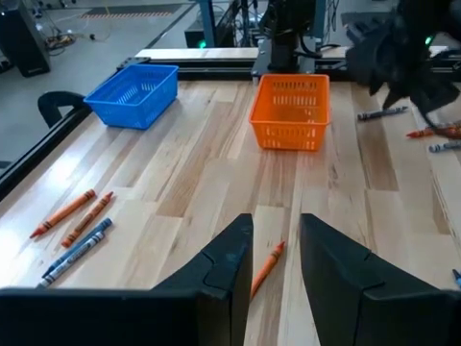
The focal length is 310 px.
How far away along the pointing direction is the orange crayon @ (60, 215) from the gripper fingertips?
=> 26.0 centimetres
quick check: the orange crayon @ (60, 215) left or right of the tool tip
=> left
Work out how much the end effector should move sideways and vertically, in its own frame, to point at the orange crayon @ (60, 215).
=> 25.7 centimetres left, then 13.0 centimetres down
